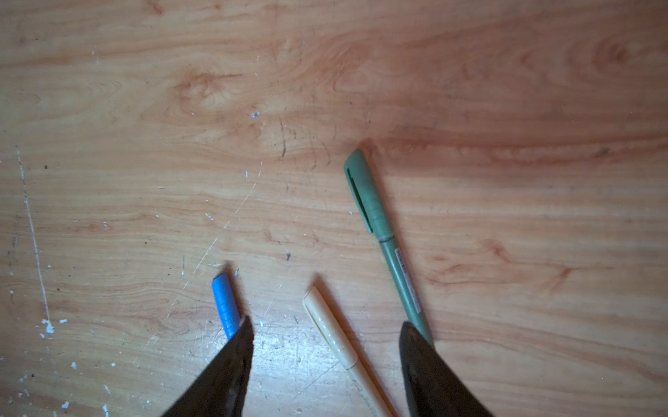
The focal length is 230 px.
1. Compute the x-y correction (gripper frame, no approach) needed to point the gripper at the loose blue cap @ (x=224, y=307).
Left by 7.7 centimetres and down by 6.3 centimetres.
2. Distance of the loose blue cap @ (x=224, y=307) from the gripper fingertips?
12.1 centimetres.
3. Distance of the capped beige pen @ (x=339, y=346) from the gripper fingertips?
8.6 centimetres.
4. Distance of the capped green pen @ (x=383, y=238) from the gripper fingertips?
7.9 centimetres.
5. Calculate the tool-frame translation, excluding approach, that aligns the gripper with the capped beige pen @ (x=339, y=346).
Right by 1.1 centimetres and down by 7.4 centimetres.
